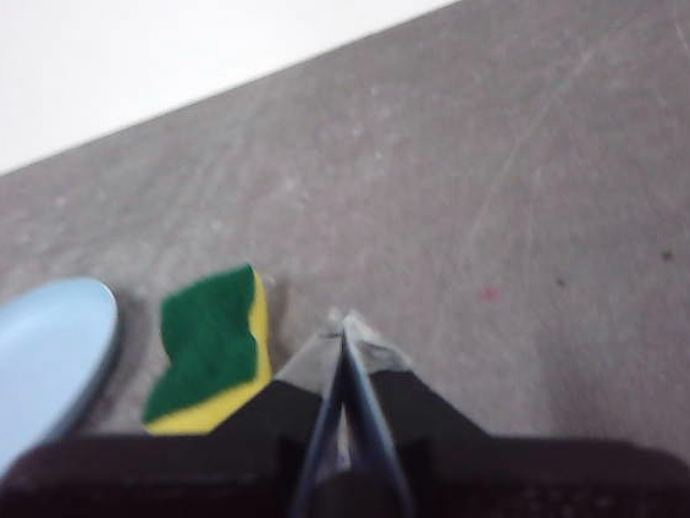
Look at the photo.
From the camera's view, to which side is the sponge displaced from the gripper, right or left? -> left
Of two statements, 'the sponge is left of the centre' and 'the sponge is right of the centre', which is false, the first or the second? -> the second
